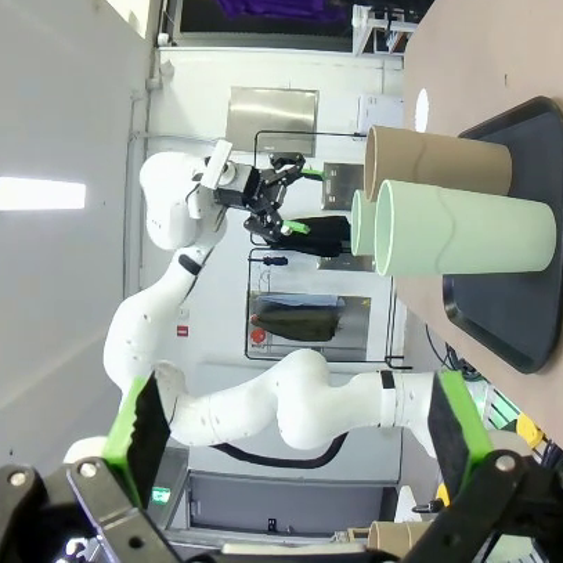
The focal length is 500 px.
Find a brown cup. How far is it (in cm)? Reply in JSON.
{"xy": [404, 155], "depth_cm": 50.2}
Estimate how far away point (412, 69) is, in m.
1.005
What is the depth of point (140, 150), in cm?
438.5
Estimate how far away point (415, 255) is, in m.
0.408
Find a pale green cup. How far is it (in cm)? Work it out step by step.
Pixel: (436, 230)
Edges: (465, 191), (465, 273)
Span in pixels = 273 - 191 = 82 px
Physical span ≈ 7.1 cm
Distance = focal length * physical span / span in pixels = 500 * 7.1 / 82 = 43.3 cm
